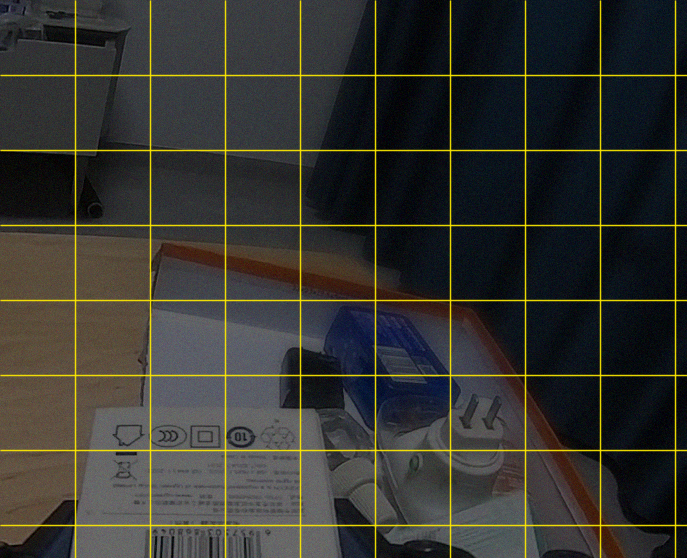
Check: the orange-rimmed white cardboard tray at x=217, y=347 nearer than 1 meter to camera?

Yes.

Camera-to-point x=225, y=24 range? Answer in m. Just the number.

1.68

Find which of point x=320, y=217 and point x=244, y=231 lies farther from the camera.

point x=320, y=217

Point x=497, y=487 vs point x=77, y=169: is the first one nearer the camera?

Yes.

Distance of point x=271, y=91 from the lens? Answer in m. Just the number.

1.85

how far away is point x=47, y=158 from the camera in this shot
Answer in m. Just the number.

1.59

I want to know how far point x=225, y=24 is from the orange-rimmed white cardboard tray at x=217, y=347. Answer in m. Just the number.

1.50

